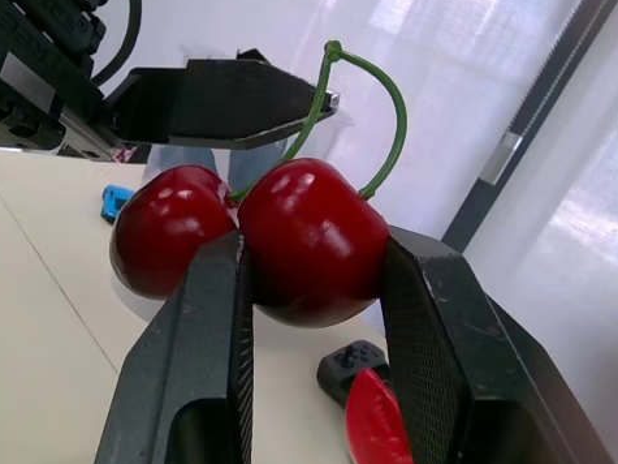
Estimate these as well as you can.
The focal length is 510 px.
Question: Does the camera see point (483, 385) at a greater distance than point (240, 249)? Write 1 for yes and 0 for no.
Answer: 0

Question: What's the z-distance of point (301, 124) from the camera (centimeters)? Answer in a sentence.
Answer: The camera is separated from point (301, 124) by 14.0 cm.

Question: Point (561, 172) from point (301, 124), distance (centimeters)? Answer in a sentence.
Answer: Point (561, 172) and point (301, 124) are 67.5 cm apart.

